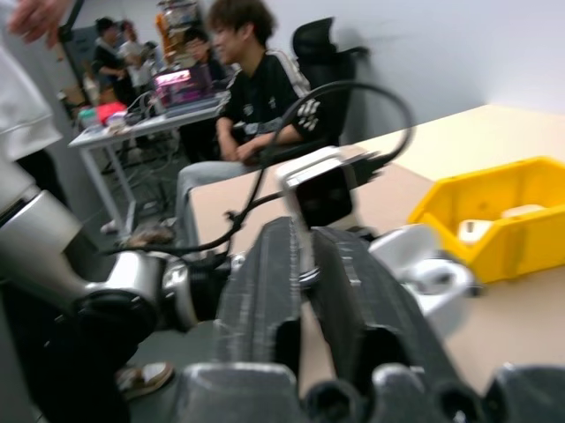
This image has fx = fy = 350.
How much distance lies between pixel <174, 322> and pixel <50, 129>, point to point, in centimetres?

83.7 centimetres

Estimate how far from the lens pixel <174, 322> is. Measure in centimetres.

30.0 centimetres

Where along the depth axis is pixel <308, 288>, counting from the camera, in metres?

0.226 metres

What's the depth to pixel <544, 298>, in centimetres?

31.8 centimetres

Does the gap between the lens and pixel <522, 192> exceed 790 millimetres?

Nope

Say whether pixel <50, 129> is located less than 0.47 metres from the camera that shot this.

Nope

